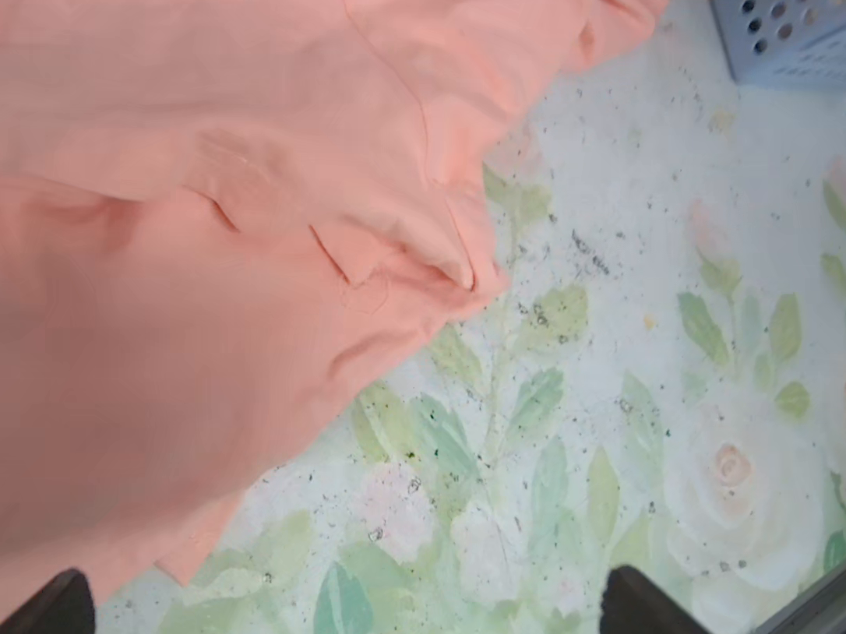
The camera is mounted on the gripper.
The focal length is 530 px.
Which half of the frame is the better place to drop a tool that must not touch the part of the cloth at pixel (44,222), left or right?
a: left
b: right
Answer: b
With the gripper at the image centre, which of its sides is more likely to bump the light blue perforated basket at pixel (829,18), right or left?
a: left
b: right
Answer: b
